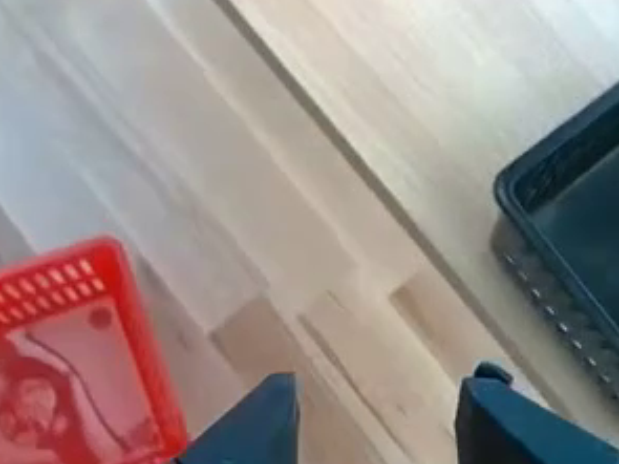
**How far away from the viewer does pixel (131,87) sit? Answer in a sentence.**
It's 39.1 centimetres away.

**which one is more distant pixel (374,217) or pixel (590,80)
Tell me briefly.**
Looks like pixel (374,217).

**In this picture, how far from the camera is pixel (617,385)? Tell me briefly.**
20.5 centimetres or so.

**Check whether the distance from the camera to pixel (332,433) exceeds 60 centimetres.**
no

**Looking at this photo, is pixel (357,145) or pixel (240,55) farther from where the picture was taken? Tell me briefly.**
Probably pixel (240,55).

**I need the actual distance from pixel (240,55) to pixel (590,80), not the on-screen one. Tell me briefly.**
21.2 centimetres

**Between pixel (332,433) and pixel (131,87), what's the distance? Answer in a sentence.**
They're about 22.1 centimetres apart.

